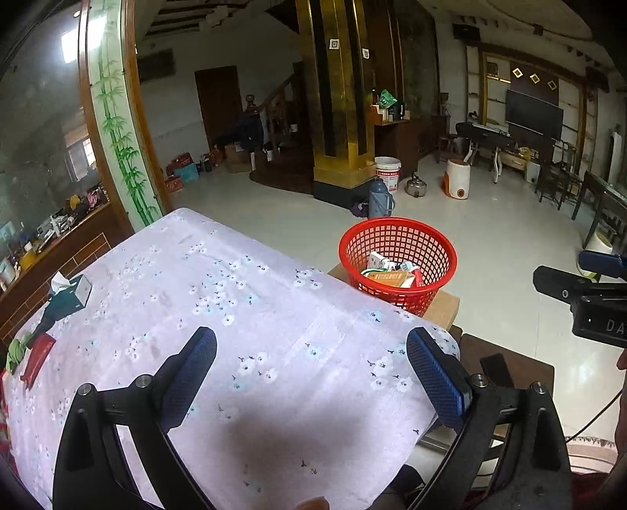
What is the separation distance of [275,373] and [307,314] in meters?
0.097

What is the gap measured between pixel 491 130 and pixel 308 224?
2.860 meters

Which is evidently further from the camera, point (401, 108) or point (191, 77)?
point (191, 77)

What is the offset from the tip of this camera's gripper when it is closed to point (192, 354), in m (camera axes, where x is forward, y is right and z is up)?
(-0.046, -0.049, -0.003)

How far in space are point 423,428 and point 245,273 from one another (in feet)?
1.219

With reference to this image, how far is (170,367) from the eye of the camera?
7.2 centimetres

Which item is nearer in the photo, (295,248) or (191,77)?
(295,248)

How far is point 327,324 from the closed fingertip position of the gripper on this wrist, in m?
0.197

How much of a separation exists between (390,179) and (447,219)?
0.723 metres

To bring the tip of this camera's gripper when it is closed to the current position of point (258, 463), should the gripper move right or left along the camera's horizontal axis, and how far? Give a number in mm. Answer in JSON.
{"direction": "left", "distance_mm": 56}

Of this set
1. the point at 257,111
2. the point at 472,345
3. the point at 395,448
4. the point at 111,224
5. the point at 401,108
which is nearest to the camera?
the point at 395,448

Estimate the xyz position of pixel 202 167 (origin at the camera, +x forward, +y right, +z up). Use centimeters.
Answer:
(401.0, -208.2, 178.3)

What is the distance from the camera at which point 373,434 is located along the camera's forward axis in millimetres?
194

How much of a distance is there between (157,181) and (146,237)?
54.6cm

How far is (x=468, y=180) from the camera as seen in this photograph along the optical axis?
212.6 cm

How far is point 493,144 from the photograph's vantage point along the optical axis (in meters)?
2.247

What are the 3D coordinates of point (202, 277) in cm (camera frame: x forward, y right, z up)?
(44.1, -21.8, -3.2)

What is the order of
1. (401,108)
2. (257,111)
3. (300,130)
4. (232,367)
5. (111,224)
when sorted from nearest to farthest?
(232,367), (111,224), (401,108), (257,111), (300,130)

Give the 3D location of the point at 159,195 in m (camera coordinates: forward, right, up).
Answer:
(1.029, -0.788, 0.339)

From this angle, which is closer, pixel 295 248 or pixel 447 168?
pixel 295 248

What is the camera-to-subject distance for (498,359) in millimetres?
463

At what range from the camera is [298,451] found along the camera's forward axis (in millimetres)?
192

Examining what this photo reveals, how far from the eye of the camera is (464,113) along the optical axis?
3475mm

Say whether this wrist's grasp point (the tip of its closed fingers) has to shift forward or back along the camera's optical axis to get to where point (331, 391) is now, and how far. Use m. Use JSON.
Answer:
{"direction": "forward", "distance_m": 0.116}

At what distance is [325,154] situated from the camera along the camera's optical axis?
6.725 feet

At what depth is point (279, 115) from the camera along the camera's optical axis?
3.030 metres

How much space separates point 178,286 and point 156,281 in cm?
8.0
